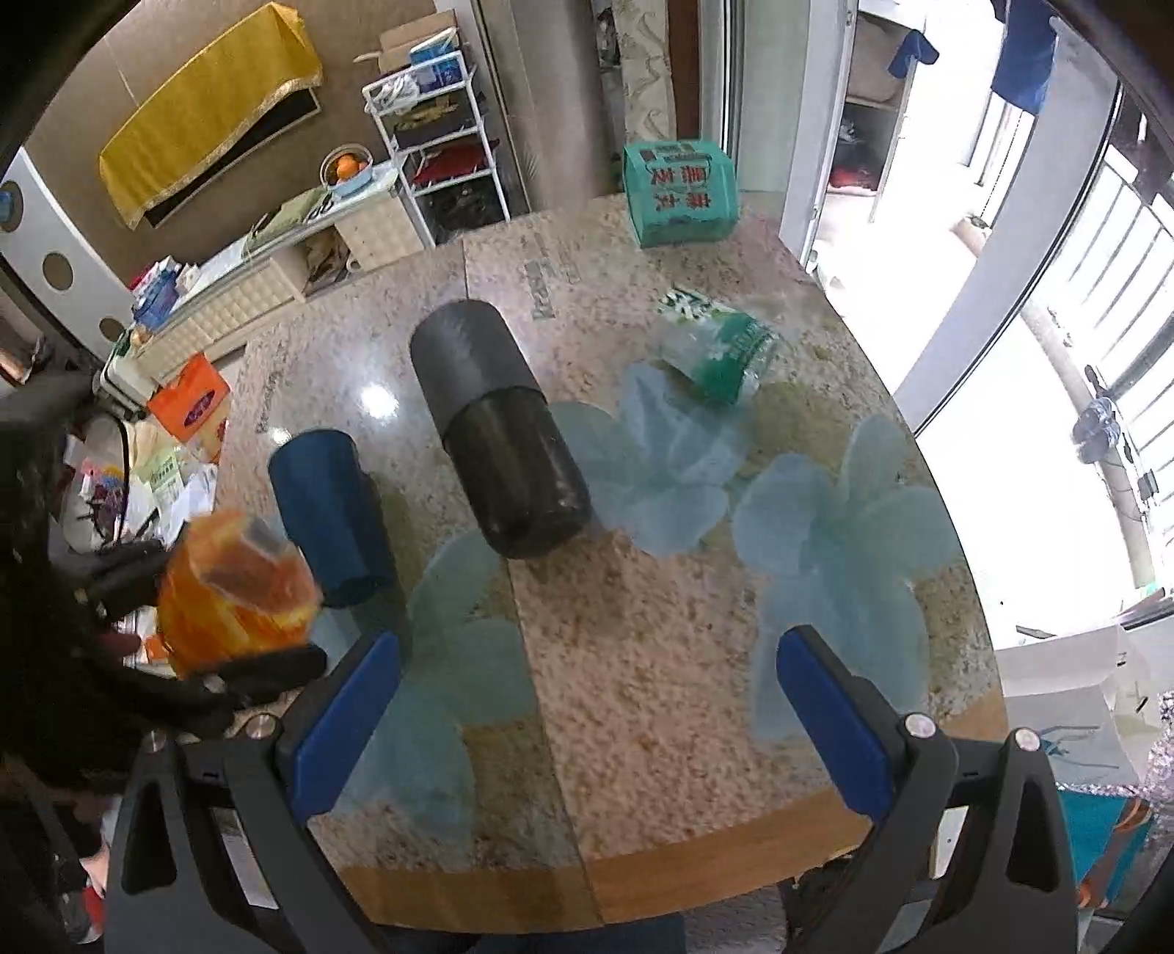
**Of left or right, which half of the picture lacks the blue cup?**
right

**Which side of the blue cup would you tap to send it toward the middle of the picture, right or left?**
left

